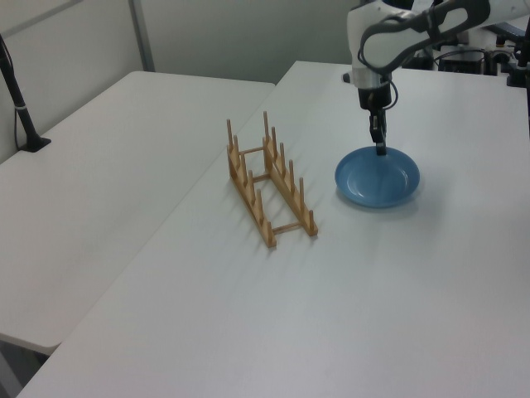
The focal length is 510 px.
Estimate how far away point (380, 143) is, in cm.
125.6
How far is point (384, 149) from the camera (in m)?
1.268
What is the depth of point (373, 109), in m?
1.198
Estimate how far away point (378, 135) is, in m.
1.212
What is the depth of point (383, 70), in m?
1.043
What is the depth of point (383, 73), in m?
1.060
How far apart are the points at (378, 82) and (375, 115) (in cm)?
8.1
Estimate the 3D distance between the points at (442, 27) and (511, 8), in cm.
11.8
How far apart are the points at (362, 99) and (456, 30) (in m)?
0.305
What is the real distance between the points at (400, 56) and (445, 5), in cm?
12.4
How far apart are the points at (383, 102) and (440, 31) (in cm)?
25.9
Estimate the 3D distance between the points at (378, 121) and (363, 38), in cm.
22.7
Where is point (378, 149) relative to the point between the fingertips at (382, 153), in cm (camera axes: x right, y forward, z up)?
-1.3, -1.1, 0.9
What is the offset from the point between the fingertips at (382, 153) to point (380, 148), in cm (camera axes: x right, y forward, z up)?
-0.9, -2.2, 1.2
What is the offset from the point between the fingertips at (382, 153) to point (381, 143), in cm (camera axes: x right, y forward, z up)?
-0.9, -2.8, 2.2
